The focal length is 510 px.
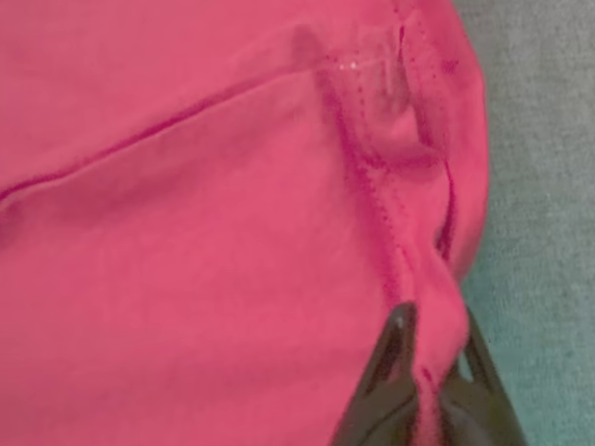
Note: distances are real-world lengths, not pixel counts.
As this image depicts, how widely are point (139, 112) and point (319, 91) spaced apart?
5.1cm

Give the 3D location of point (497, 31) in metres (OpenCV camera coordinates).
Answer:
(0.062, -0.060, 0.157)

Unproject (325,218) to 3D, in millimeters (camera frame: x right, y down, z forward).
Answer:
(7, -1, 133)

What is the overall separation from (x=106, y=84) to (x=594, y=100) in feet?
0.468

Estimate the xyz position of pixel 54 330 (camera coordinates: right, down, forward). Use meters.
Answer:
(-0.060, 0.028, 0.144)

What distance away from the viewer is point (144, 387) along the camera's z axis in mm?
135

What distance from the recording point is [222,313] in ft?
0.445

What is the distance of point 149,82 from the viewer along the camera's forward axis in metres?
0.163

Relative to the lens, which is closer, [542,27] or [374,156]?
[374,156]

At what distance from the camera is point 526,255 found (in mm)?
135

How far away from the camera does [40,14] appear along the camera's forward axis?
0.602 feet

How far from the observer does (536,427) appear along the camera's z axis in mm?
122

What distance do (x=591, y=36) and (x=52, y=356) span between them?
0.176 meters

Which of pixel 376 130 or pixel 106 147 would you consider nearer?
pixel 376 130

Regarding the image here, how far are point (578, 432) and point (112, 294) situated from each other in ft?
0.417

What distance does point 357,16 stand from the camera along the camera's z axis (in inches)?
5.91

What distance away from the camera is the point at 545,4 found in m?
0.157

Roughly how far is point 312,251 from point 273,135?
1.26 inches

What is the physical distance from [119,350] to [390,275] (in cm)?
6.9

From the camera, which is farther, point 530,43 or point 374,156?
point 530,43

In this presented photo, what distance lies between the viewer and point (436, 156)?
12.2 cm
